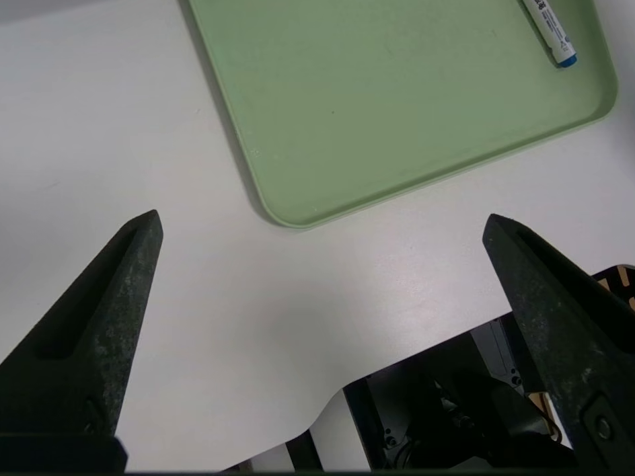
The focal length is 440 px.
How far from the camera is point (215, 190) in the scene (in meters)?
0.353

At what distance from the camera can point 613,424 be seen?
77mm

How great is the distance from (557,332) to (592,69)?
18.44 inches

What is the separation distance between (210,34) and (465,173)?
25.8 cm

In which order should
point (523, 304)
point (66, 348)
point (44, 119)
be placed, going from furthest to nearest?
point (44, 119), point (523, 304), point (66, 348)

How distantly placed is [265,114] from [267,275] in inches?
5.35

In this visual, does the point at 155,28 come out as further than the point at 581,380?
Yes

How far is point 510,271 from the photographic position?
11.1 cm

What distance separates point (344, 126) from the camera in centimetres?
38.3

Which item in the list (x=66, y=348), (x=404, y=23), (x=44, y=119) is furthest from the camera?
(x=404, y=23)

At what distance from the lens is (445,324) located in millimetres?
404

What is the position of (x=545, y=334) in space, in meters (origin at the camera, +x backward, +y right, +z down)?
(-0.096, 0.049, 0.021)

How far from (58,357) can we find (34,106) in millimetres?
324

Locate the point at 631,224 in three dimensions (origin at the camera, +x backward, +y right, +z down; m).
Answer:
(-0.462, 0.320, -0.014)

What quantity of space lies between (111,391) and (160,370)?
0.910 feet

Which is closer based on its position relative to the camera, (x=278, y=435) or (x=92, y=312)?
(x=92, y=312)

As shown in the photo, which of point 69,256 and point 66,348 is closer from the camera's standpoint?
point 66,348

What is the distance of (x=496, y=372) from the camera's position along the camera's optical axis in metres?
0.552

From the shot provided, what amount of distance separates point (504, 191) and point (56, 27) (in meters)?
0.412

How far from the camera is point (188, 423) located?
341 millimetres

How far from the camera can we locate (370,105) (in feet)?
1.279

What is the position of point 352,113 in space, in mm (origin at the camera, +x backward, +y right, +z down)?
(-385, 30, -109)

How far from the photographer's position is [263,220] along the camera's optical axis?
36.3cm
